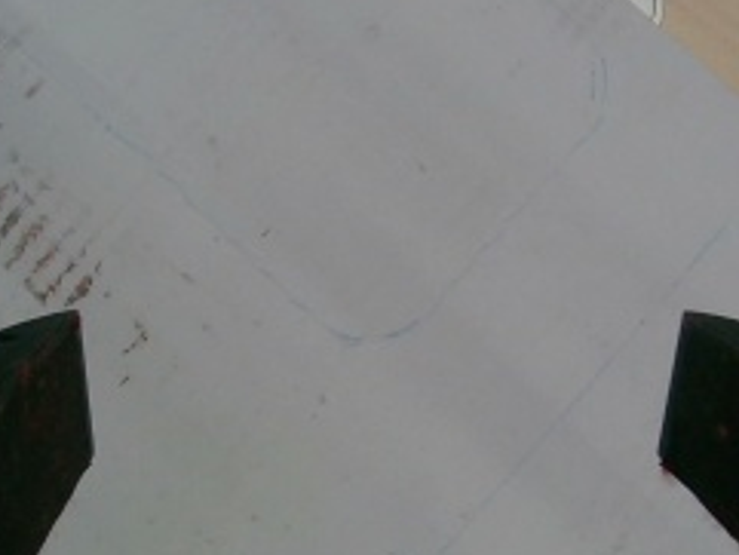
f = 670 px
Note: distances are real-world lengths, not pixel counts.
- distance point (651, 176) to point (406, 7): 168 mm
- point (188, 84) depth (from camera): 375 mm
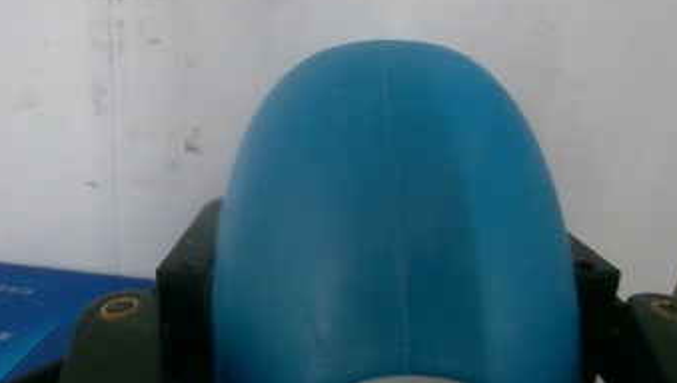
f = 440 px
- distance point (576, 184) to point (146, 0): 223 mm
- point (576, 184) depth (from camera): 215 mm
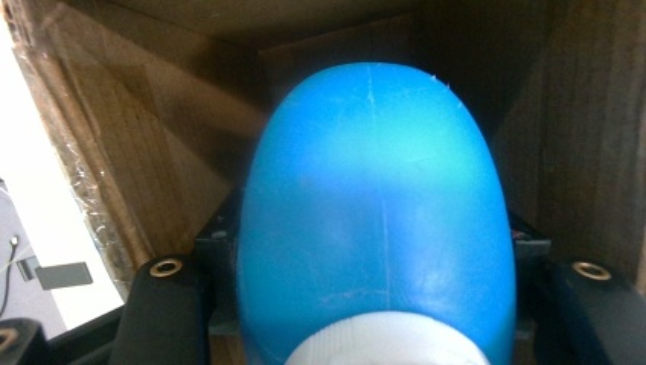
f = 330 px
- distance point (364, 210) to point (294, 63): 162 mm
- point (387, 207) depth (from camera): 60 mm
